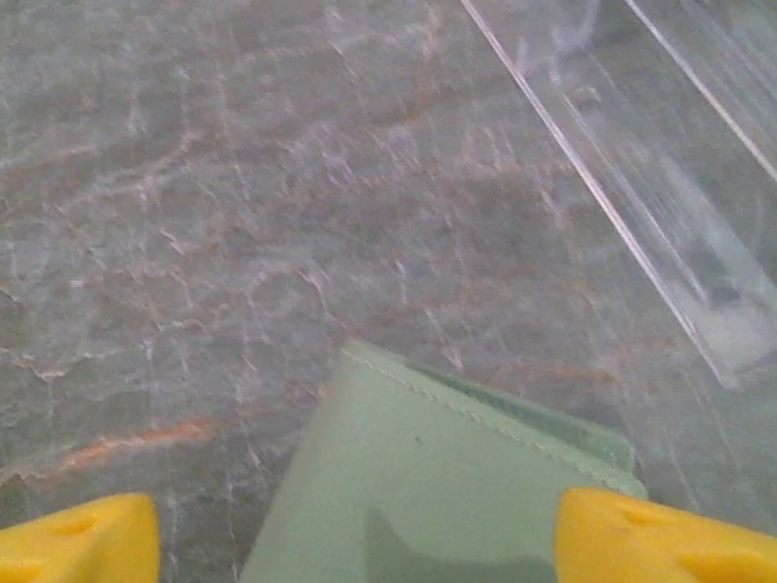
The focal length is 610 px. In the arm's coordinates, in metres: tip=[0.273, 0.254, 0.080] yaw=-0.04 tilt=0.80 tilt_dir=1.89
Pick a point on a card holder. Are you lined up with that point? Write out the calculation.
Card holder: pixel (439, 497)
Spot straight below the gripper: (430, 500)
Error right in the image ~ 0.002 m
Error up in the image ~ 0.001 m
Image right, in the arm's axes = (cos(yaw), sin(yaw)) = (cos(-0.04), sin(-0.04)) = (0.999, -0.040)
Image up, in the arm's axes = (-sin(yaw), cos(yaw)) = (0.040, 0.999)
Move = error right * image right + error up * image up = 0.002 * (0.999, -0.040) + 0.001 * (0.040, 0.999) = (0.002, 0.001) m
Goal = tip + move = (0.273, 0.254) + (0.002, 0.001) = (0.275, 0.255) m
Length of the move = sqrt(0.002**2 + 0.001**2) = 0.002 m
Lined up (within 0.02 m)? 0.002 < 0.02, so yes
